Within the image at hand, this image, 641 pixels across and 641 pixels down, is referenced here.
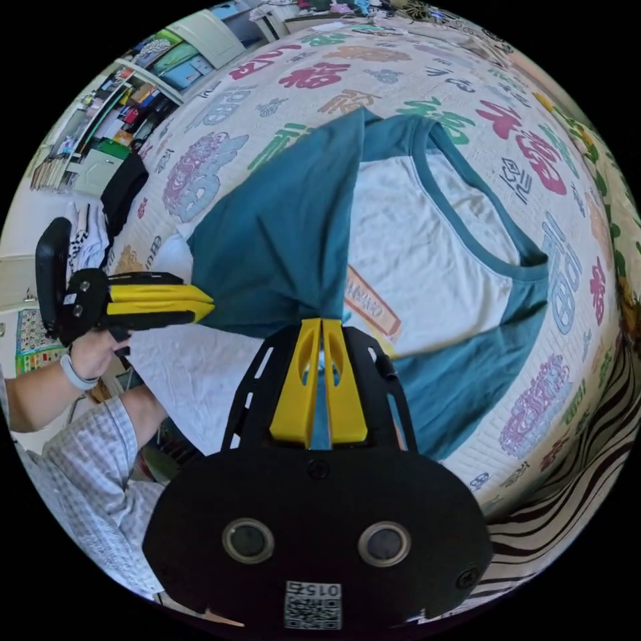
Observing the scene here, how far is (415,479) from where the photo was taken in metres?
0.040

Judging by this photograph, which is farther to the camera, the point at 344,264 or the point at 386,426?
the point at 344,264

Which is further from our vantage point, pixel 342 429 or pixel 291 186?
pixel 291 186

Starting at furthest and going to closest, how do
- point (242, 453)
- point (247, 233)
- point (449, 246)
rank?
1. point (247, 233)
2. point (449, 246)
3. point (242, 453)

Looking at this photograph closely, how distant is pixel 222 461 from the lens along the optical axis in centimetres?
4.4

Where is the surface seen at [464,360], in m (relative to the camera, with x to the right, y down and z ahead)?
(0.136, 0.032, 0.148)

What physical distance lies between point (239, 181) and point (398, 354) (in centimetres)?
26.2

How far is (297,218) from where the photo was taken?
0.163 meters

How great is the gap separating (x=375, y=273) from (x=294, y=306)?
7.9 cm

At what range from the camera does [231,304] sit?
0.184m

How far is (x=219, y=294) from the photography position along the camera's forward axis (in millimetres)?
188

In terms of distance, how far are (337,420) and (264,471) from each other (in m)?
0.030

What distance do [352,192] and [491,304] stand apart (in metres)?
0.168

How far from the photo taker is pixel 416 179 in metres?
0.134

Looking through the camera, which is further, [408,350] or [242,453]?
[408,350]

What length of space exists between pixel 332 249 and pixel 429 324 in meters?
0.107

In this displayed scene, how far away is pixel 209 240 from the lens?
0.183 m

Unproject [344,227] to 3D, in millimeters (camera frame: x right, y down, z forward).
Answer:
(19, -86, 149)

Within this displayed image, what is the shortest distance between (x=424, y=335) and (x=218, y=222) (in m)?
0.244

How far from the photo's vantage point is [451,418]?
0.157 meters

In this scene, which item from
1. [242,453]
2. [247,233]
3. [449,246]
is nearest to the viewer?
[242,453]

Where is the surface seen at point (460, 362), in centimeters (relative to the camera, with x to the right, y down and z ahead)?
(13.2, 3.5, 15.0)

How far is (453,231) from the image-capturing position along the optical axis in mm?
135
